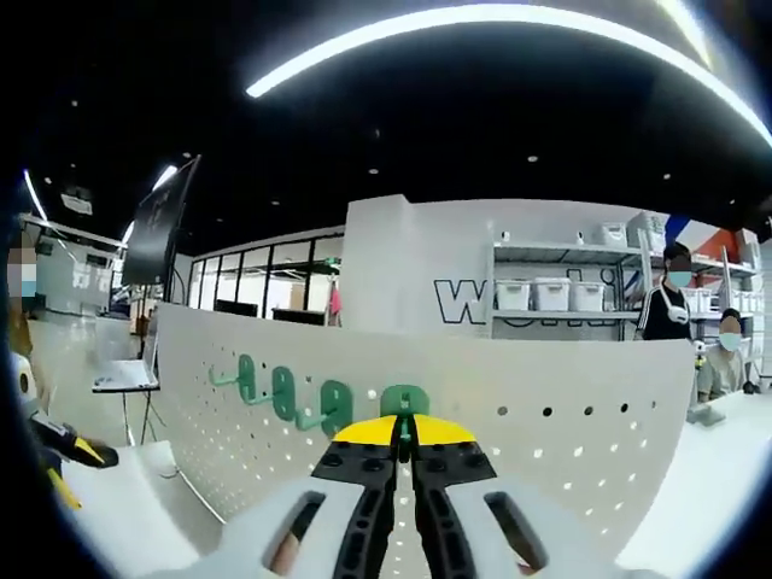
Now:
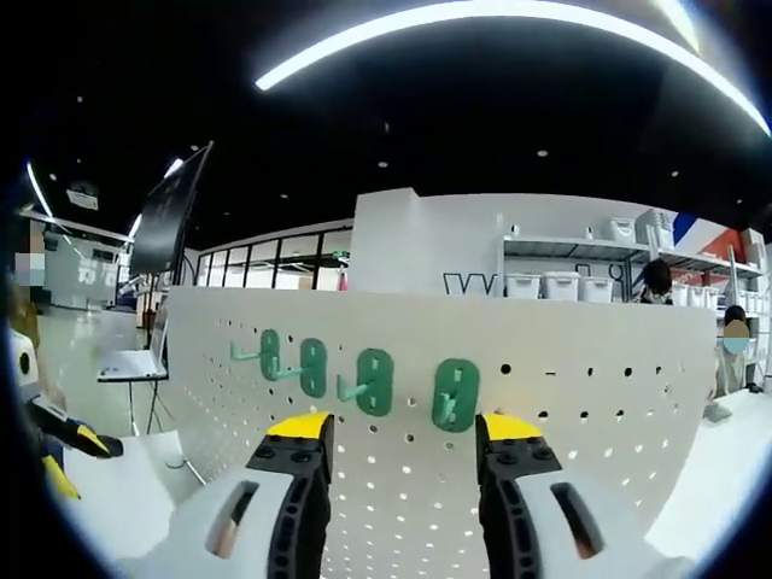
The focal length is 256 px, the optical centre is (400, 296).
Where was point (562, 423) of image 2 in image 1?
[517, 459]
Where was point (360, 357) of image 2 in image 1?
[323, 388]
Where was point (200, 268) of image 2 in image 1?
[193, 274]
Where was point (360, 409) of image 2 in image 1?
[325, 434]
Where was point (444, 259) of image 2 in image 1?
[435, 266]
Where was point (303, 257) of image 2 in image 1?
[295, 264]
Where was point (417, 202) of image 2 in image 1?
[409, 208]
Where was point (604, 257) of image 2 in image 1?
[596, 261]
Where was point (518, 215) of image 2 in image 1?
[509, 220]
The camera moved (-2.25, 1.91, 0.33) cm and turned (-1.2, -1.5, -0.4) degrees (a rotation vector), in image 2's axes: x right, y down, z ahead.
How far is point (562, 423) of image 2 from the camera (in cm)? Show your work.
Match in image 1: (517, 459)
Lens distortion: too large to triangulate
Depth by eye ≈ 11.0 cm
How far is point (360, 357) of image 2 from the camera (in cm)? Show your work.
Match in image 1: (323, 388)
Lens distortion: too large to triangulate
Depth by eye ≈ 16.1 cm
